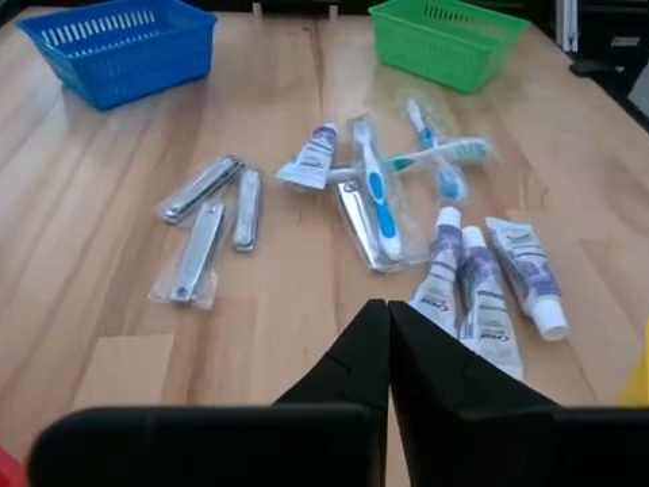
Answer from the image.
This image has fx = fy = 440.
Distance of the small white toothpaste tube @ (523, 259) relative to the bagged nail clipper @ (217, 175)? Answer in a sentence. A straight line from the bagged nail clipper @ (217, 175) to the small white toothpaste tube @ (523, 259) would be 22.9 cm long.
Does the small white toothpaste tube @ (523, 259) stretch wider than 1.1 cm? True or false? True.
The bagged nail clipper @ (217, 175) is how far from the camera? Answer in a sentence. The estimated depth of the bagged nail clipper @ (217, 175) from the camera is 33.5 cm.
